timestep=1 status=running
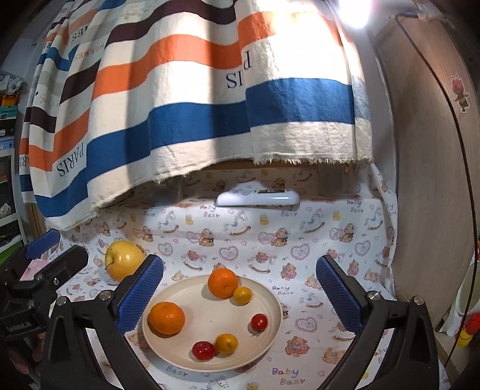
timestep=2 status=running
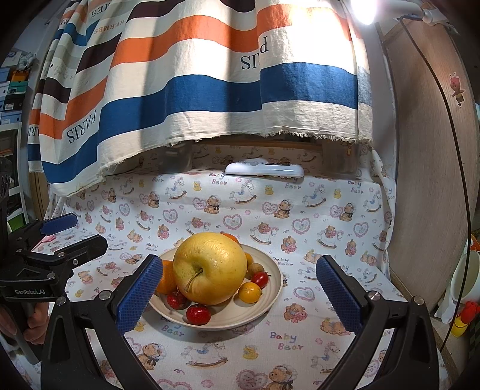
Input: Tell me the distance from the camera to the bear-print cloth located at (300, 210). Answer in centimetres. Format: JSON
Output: {"result_cm": 33.0}
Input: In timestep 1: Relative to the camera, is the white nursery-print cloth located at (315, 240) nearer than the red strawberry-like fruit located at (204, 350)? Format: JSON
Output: {"result": false}
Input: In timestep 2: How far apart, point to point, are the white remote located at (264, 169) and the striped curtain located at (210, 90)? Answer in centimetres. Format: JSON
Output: {"result_cm": 16.9}
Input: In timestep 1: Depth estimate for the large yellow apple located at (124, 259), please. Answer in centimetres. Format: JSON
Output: {"result_cm": 29.4}
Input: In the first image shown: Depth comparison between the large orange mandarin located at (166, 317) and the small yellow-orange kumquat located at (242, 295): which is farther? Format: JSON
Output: {"result": "small yellow-orange kumquat"}
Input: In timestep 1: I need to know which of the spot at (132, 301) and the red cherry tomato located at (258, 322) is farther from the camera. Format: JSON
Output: {"result": "red cherry tomato located at (258, 322)"}
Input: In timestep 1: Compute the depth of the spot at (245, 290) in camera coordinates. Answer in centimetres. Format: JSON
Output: {"result_cm": 26.4}
